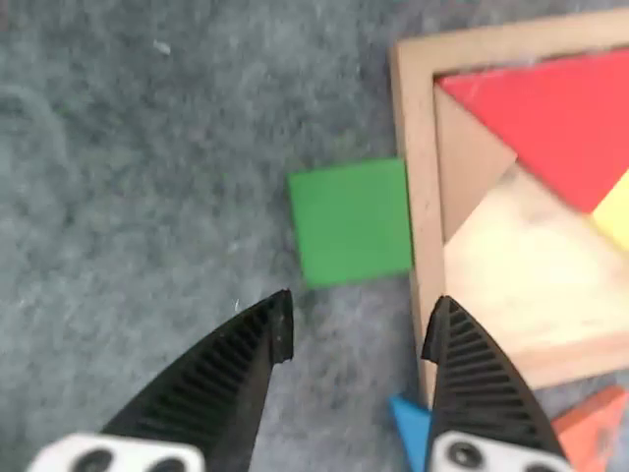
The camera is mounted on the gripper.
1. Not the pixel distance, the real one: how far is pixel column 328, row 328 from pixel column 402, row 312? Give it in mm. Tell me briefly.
The distance is about 27 millimetres.
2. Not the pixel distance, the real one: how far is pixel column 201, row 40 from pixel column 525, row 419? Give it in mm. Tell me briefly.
The distance is about 123 millimetres.
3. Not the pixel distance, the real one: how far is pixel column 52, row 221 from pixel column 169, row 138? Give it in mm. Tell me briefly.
The distance is about 43 millimetres.
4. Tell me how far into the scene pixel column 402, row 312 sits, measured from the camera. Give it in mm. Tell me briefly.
Maybe 157 millimetres.
